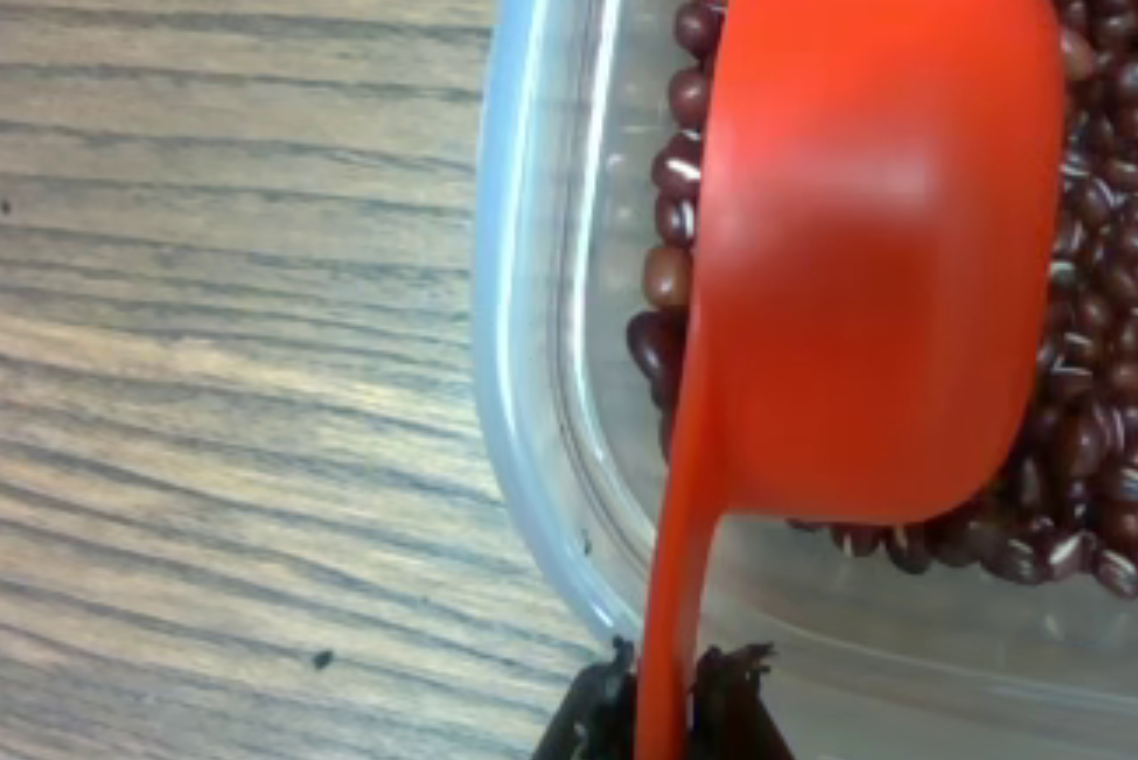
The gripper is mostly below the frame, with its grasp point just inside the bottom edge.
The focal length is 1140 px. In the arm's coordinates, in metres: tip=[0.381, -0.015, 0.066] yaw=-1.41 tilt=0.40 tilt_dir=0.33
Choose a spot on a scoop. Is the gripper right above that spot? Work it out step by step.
Scoop: at (891, 78)
Spot straight below the gripper: (729, 535)
Offset right in the picture ≈ 0.016 m
Offset up in the picture ≈ 0.054 m
Picture right, in the arm's axes = (cos(yaw), sin(yaw)) = (cos(-1.41), sin(-1.41)) = (0.160, -0.987)
Picture up, in the arm's axes = (-sin(yaw), cos(yaw)) = (0.987, 0.160)
Move = offset right · picture right + offset up · picture up = 0.016 · (0.160, -0.987) + 0.054 · (0.987, 0.160) = (0.056, -0.007) m
Target = tip + move = (0.381, -0.015) + (0.056, -0.007) = (0.437, -0.022) m
Distance to move = √(0.056² + (-0.007)²) = 0.056 m
Lined up (within 0.02 m)? 0.056 ≥ 0.02, so no
